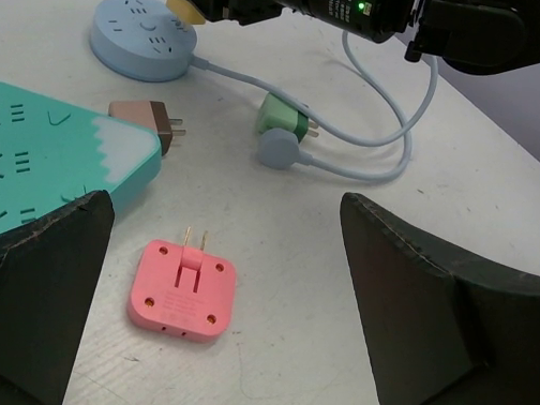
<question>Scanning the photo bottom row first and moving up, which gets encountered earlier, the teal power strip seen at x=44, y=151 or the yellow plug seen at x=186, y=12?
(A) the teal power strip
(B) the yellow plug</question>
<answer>(A)</answer>
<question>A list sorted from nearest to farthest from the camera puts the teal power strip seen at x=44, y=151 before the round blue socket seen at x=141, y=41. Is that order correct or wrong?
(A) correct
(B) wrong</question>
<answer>(A)</answer>
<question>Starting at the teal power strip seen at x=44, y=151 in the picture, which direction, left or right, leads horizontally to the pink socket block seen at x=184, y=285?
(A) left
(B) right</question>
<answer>(B)</answer>
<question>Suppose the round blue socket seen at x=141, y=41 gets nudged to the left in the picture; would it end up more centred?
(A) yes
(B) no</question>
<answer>(B)</answer>
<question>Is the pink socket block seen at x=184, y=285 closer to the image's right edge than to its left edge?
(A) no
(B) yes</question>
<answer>(A)</answer>
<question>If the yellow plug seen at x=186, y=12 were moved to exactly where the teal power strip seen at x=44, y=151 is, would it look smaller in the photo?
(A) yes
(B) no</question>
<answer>(B)</answer>
